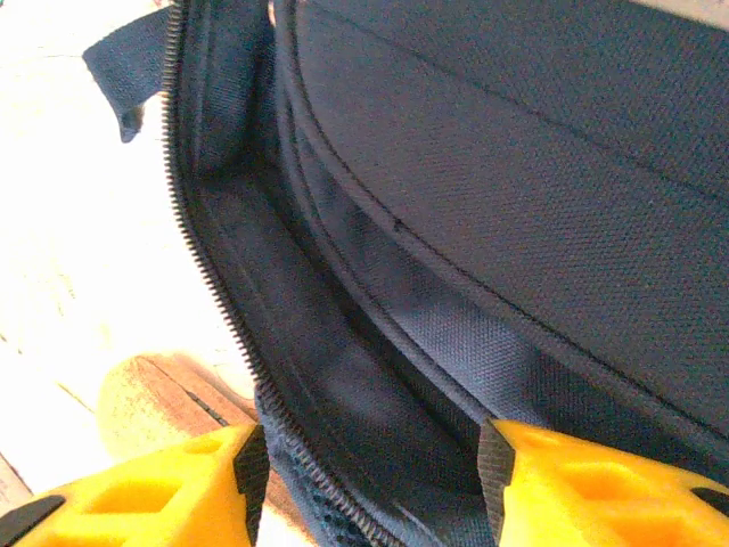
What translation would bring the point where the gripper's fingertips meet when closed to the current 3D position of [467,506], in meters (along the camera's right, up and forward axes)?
(0.022, -0.019, 0.010)

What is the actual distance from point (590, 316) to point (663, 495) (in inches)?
1.16

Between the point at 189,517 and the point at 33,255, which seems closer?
the point at 189,517

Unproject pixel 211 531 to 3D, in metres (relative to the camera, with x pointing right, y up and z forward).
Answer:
(-0.022, -0.037, 0.063)

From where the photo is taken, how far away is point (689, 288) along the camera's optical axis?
0.071 meters

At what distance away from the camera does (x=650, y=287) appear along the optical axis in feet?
0.241

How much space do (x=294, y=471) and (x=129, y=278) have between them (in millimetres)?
145

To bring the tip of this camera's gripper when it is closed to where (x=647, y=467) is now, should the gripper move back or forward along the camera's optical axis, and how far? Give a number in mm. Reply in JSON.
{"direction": "back", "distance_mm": 25}

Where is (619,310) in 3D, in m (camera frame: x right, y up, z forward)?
(0.044, -0.006, 0.077)

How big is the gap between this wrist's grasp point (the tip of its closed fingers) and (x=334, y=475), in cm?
1.3

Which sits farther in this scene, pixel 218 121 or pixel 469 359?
pixel 218 121

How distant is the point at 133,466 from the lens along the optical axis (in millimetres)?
71

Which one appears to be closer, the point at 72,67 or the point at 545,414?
the point at 545,414

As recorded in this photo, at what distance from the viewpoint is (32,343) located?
0.275 meters

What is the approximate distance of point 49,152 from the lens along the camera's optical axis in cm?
23.1

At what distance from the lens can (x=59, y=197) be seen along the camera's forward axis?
0.234 m

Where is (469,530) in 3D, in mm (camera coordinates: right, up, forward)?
(23, -58, 99)

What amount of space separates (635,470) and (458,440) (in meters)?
0.051

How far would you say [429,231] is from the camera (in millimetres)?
96

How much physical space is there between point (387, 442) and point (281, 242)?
0.202ft

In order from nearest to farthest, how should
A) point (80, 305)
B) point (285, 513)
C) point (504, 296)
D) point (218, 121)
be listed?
point (504, 296), point (218, 121), point (285, 513), point (80, 305)

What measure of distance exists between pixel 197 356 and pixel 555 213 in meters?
0.176

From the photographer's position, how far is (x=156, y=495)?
72 mm

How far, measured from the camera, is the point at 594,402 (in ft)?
0.289

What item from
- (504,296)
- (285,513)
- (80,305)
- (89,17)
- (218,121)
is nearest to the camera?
(504,296)

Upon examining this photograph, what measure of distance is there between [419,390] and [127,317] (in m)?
0.175

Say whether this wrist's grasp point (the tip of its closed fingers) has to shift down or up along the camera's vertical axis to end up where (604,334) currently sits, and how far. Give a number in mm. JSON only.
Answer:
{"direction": "up", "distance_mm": 25}
